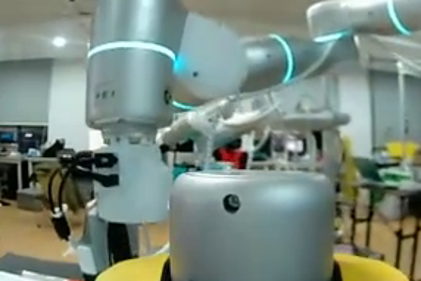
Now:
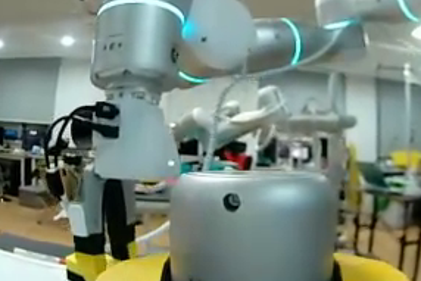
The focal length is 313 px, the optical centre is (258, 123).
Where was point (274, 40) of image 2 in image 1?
[265, 59]
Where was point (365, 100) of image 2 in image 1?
[359, 93]
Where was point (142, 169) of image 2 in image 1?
[142, 214]
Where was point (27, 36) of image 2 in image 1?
[18, 38]
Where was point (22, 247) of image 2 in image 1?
[31, 270]
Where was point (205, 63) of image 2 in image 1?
[197, 96]
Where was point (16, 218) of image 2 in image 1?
[16, 222]
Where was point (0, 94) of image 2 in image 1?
out of view
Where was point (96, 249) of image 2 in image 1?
out of view
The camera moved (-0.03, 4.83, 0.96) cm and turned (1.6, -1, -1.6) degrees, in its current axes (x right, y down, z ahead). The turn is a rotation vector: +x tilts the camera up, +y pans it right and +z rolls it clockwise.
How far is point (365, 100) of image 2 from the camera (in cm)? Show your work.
Match in image 1: (359, 93)
Lens distortion: too large to triangulate
Depth by eye ≈ 461.3 cm
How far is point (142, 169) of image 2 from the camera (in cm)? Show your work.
Match in image 1: (142, 214)
Lens distortion: too large to triangulate
Depth by eye ≈ 26.3 cm
